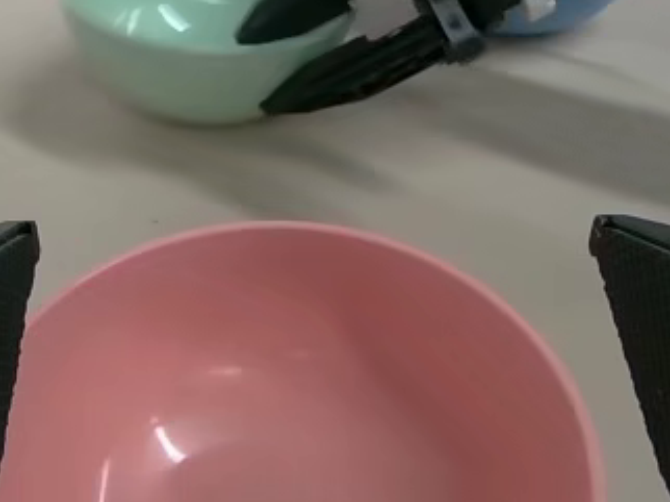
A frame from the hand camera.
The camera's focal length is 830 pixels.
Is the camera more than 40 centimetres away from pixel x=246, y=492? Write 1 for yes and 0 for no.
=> 0
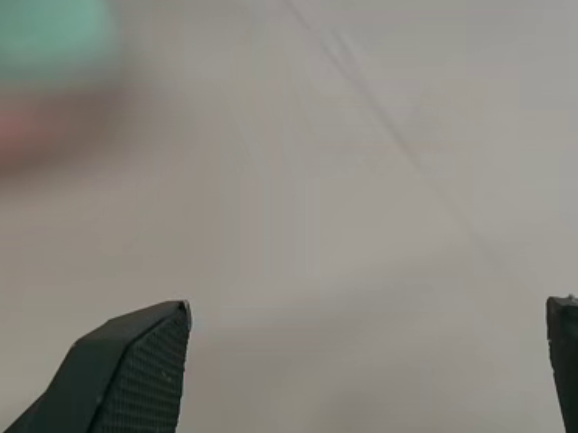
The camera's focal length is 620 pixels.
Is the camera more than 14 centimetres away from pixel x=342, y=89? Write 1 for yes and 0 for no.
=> 1
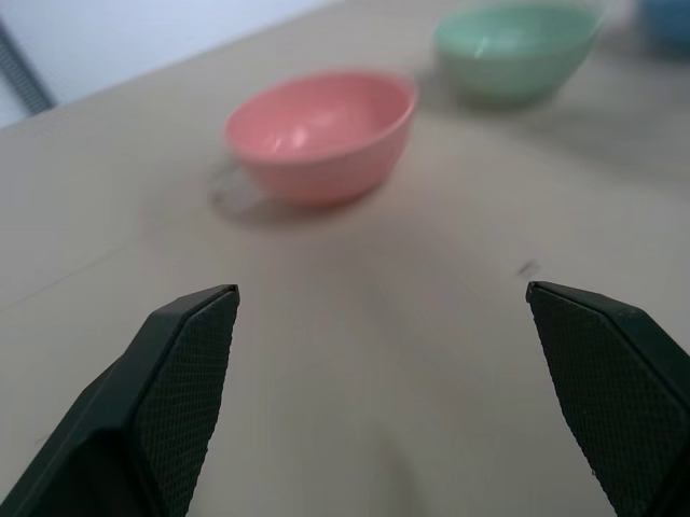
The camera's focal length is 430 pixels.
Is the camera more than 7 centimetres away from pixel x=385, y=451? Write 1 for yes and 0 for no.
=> 1
